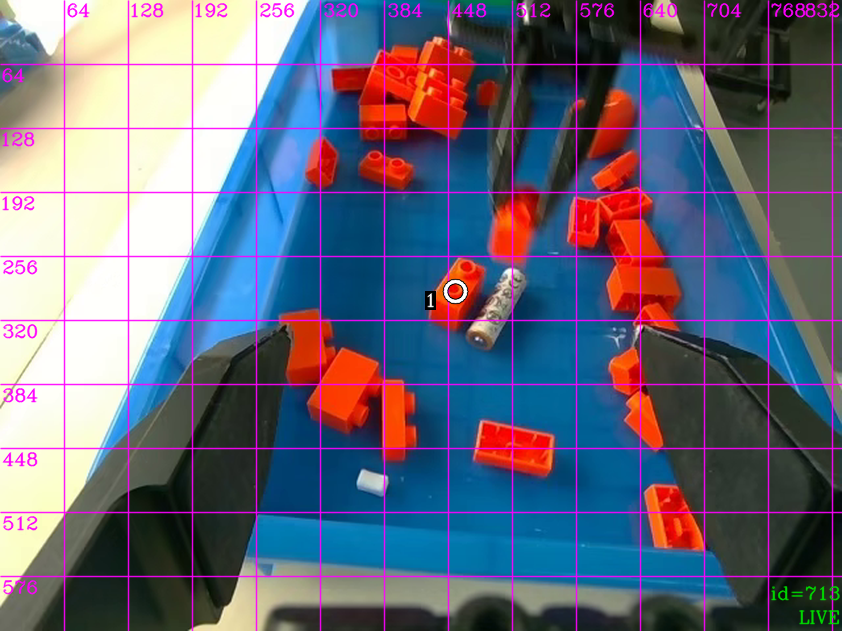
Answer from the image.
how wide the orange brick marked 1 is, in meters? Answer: Approx. 0.019 metres
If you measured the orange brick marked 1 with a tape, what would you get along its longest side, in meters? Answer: Approx. 0.035 metres
